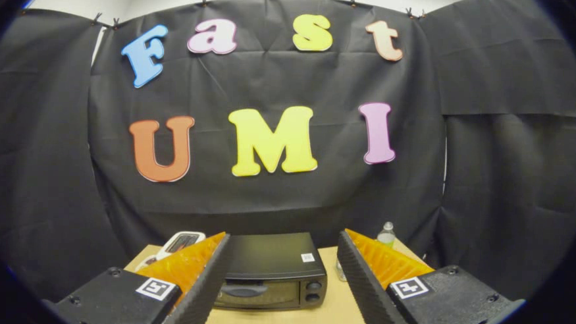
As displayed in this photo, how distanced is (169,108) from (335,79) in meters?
0.734

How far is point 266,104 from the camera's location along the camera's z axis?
2.776 ft

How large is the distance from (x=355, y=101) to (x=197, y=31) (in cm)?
83.0

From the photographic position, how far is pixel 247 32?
0.804m

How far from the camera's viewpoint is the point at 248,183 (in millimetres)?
821

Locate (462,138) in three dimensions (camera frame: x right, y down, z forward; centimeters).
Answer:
(84.4, -12.4, 78.7)

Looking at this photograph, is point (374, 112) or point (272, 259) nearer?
point (272, 259)

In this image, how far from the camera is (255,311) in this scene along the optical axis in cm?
43.4

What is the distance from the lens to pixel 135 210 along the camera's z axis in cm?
75.6

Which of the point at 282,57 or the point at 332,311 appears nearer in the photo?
the point at 332,311

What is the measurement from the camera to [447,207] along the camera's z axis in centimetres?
88.1

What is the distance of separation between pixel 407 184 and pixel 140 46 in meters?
1.523

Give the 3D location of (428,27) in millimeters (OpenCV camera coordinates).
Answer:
(811, -870, 790)

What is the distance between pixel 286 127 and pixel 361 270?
2.601 ft

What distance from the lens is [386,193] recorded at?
89.7 centimetres

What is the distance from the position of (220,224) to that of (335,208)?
473 millimetres

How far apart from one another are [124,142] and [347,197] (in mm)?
1014

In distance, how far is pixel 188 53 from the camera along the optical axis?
78.0 centimetres

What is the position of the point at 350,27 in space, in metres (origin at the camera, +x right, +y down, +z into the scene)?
(0.321, -0.777, 0.861)

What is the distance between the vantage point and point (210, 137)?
81.4 centimetres
